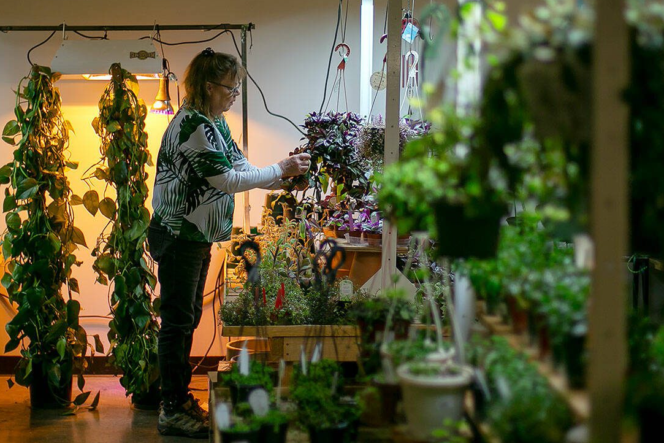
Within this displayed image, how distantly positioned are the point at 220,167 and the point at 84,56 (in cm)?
141

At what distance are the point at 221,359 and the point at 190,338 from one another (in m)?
1.58

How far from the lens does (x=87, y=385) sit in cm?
541

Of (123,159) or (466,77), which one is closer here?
(466,77)

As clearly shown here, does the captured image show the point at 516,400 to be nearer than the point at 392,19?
Yes

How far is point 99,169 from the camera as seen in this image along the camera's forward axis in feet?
15.5

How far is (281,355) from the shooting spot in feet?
11.6

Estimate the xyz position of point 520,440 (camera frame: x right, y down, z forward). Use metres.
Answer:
(0.32, 0.38, 1.48)

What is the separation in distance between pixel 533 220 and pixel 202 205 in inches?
80.9

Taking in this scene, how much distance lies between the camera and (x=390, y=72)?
3.25m

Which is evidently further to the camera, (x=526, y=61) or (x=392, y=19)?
(x=392, y=19)

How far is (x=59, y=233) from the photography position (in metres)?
4.82

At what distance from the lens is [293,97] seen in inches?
223

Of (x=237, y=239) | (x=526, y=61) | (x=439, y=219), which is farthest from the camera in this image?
(x=237, y=239)

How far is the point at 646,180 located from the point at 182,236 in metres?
2.62

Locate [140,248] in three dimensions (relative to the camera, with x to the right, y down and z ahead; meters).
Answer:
(-1.05, 0.15, 4.69)

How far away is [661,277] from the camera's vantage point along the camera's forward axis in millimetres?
5492

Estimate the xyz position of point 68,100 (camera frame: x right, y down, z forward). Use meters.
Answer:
(-1.70, -0.78, 5.54)

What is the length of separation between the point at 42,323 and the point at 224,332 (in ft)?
5.64

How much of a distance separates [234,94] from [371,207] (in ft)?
2.67

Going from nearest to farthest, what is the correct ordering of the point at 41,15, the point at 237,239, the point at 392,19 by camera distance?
the point at 392,19 → the point at 237,239 → the point at 41,15

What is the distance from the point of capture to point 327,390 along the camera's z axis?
7.52 ft

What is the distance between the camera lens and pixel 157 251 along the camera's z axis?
3956 millimetres
